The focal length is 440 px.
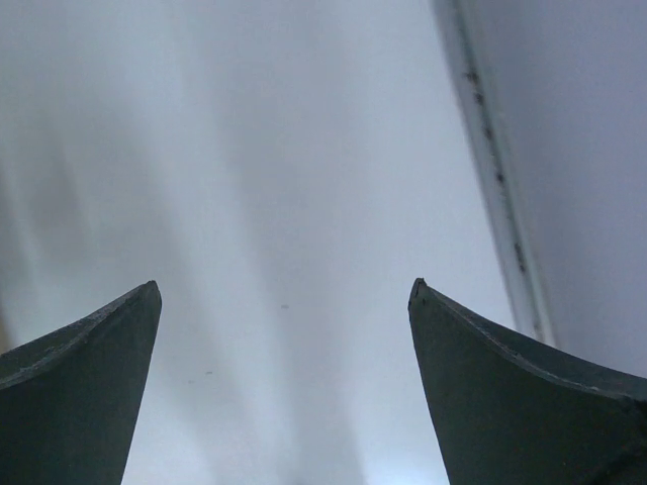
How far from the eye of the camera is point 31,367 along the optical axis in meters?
0.076

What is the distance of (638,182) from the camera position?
15.60 inches

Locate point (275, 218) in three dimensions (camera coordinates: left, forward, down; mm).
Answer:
(43, 384, -21)

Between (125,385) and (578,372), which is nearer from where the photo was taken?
(578,372)

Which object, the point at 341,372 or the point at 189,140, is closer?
the point at 189,140

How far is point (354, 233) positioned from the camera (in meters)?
0.396

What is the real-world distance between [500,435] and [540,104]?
0.390m

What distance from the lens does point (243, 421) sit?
0.397 meters

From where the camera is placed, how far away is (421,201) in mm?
402

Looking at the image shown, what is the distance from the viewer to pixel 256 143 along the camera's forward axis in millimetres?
376

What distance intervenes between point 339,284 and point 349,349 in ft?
0.201

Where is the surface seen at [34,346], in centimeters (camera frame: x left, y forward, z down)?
(6.2, 8.8, 2.2)

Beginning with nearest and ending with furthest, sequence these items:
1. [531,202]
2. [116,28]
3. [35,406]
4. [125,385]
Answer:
[35,406] → [125,385] → [116,28] → [531,202]

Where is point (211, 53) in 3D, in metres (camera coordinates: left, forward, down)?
(0.096, 0.365, -0.162)

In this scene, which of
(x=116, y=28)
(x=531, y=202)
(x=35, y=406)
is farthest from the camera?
(x=531, y=202)

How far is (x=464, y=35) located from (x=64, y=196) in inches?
14.94

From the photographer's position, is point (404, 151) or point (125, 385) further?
point (404, 151)

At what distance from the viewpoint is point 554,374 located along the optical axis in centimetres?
7.7

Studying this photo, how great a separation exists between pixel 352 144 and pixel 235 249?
13.9 cm

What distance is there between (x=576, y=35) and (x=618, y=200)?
14.8 cm

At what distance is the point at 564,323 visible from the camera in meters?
0.439

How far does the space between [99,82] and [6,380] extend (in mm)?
355

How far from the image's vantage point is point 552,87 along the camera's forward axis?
15.79 inches
